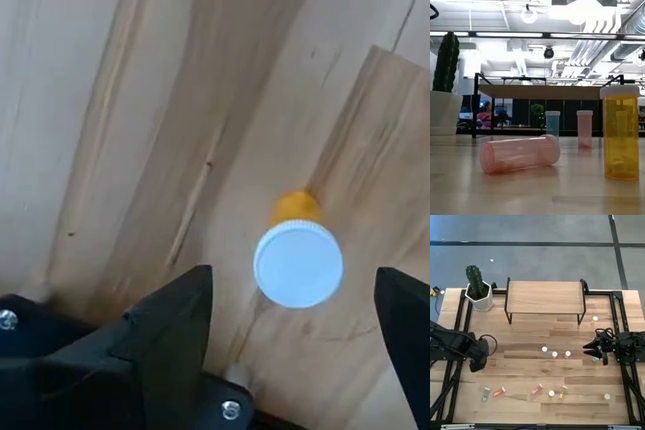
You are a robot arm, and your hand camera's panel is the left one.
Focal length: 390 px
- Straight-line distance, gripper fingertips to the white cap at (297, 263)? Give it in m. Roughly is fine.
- 0.02 metres
